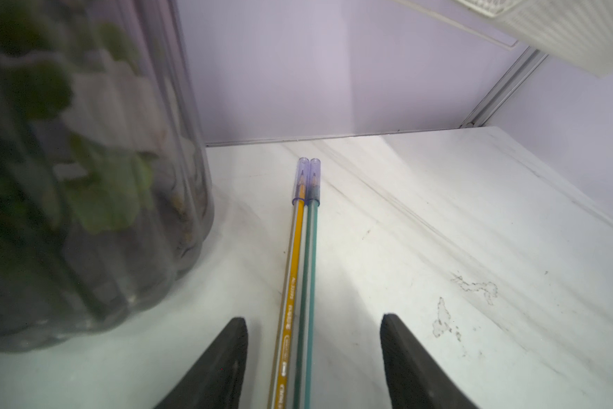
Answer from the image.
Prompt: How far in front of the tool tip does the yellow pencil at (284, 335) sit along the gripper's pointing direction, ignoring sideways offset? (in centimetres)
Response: Around 1.4 centimetres.

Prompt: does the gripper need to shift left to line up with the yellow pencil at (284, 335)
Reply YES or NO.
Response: YES.

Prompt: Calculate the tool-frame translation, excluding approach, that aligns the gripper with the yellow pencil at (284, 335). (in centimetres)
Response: 1.4 centimetres to the left, then 2.5 centimetres down.

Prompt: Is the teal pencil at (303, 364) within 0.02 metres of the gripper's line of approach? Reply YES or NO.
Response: NO.

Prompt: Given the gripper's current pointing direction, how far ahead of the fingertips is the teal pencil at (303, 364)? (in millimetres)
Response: Around 5 millimetres.

